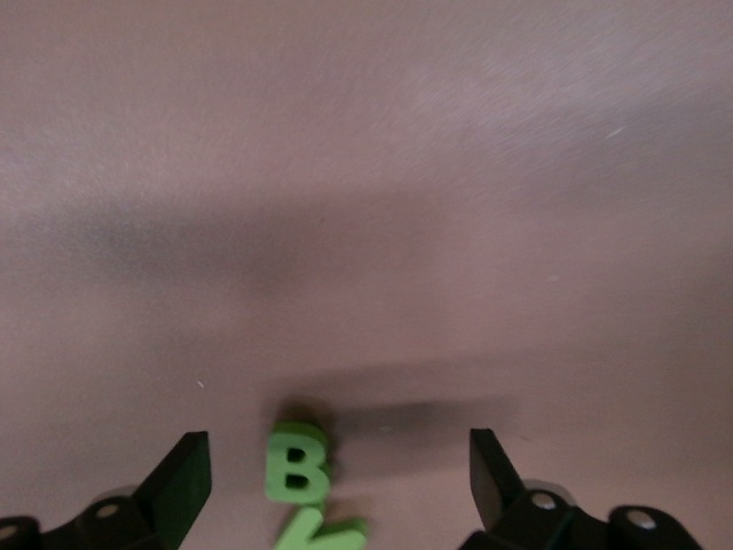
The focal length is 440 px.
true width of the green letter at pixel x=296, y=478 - 2.3cm.
